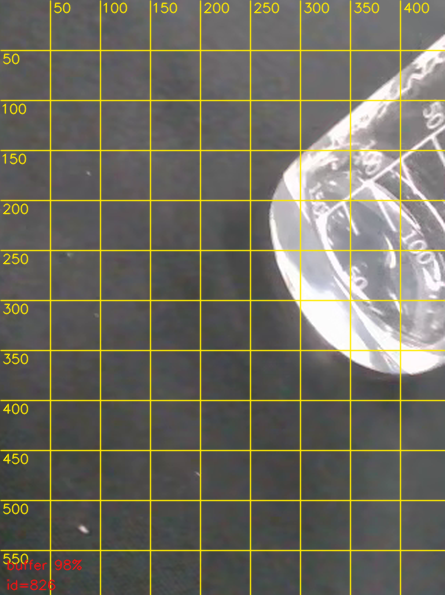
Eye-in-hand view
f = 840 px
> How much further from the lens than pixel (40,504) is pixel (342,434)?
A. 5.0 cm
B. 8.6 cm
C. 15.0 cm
A
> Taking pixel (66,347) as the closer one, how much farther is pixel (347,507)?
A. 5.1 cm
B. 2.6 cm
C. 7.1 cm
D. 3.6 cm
B
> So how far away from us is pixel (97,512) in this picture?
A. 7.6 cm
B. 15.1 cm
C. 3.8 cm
B
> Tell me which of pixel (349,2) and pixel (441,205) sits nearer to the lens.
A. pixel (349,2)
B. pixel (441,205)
B
